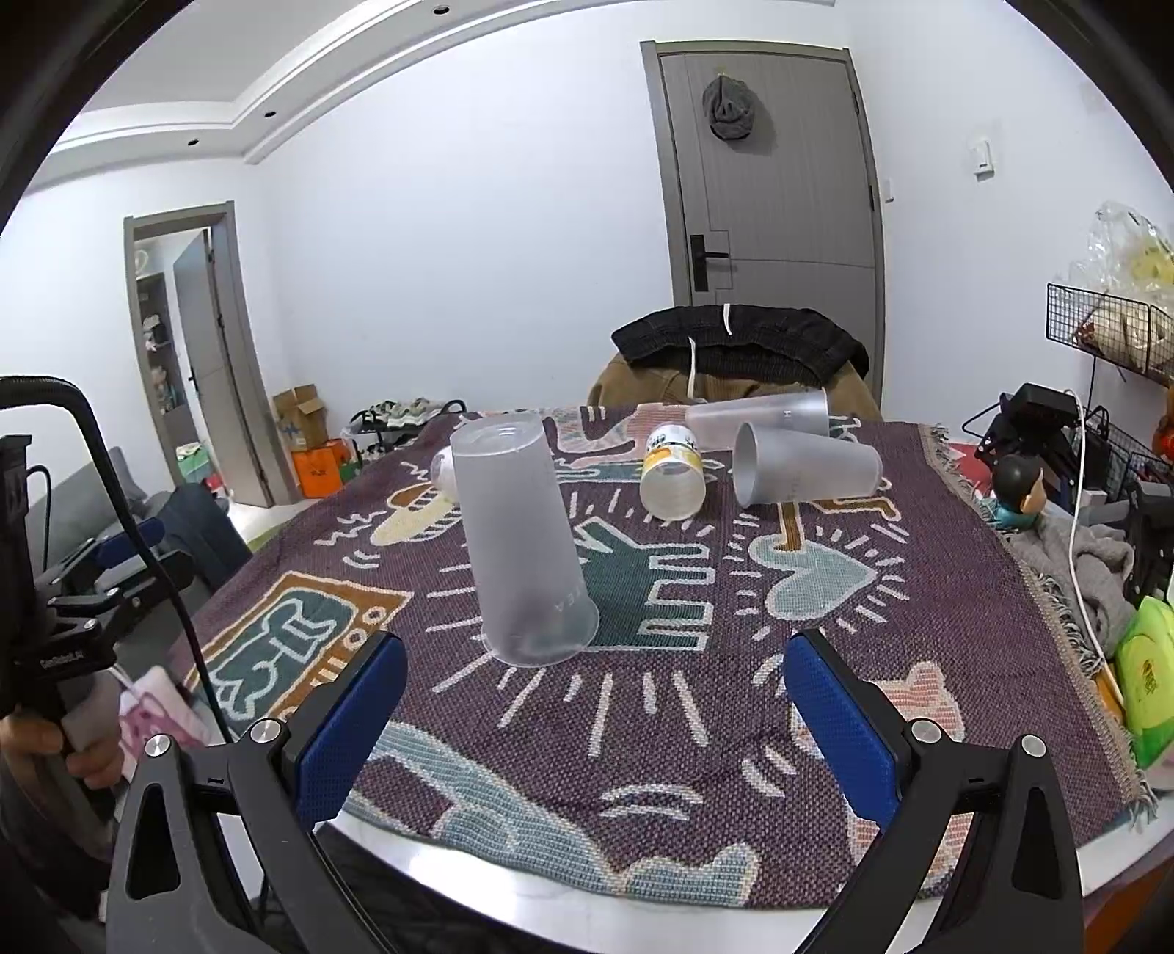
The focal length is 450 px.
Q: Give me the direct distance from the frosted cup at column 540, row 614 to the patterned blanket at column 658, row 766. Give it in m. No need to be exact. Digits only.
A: 0.12
